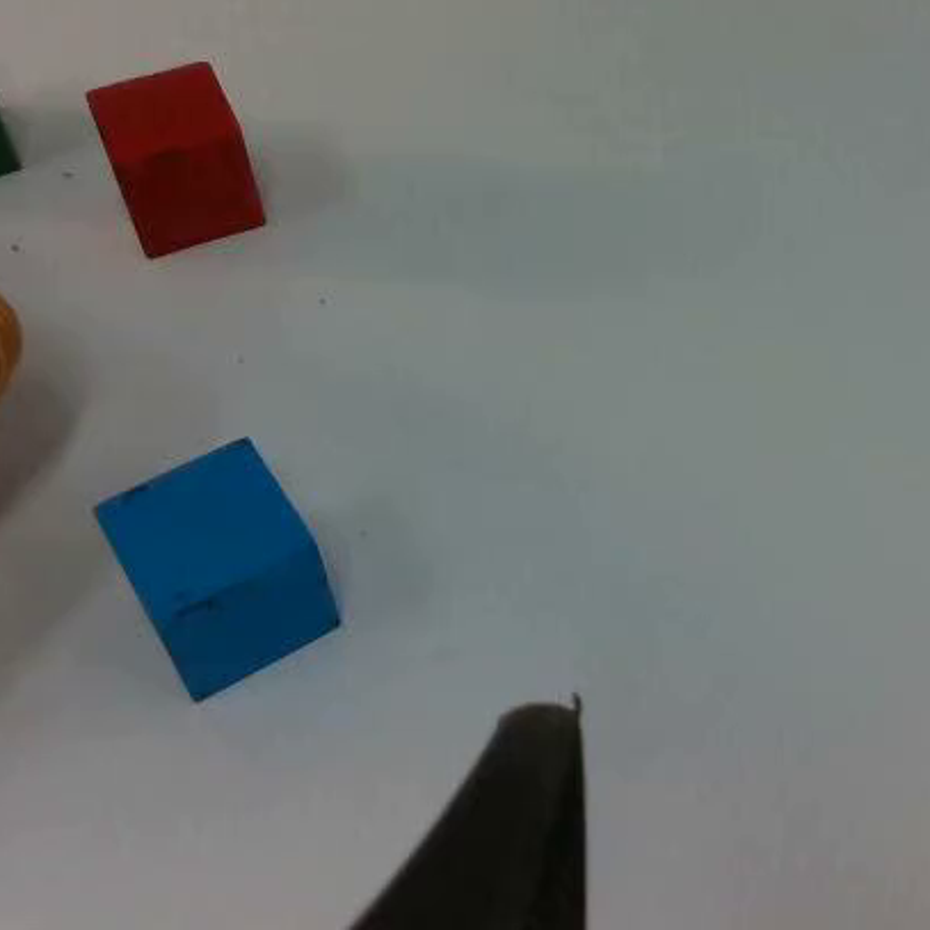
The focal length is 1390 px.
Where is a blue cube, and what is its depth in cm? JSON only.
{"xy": [215, 563], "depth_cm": 40.2}
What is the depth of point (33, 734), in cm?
42.0
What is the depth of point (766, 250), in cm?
55.9
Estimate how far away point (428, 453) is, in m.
0.490
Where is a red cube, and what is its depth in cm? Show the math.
Pixel: (174, 156)
Endpoints: (150, 73), (206, 240)
Span in the image = sqrt((206 - 150)**2 + (240 - 73)**2) = 176 px
True span ~ 6.7 cm
Depth = focal length * true span / span in the image = 1390 * 6.7 / 176 = 52.9 cm
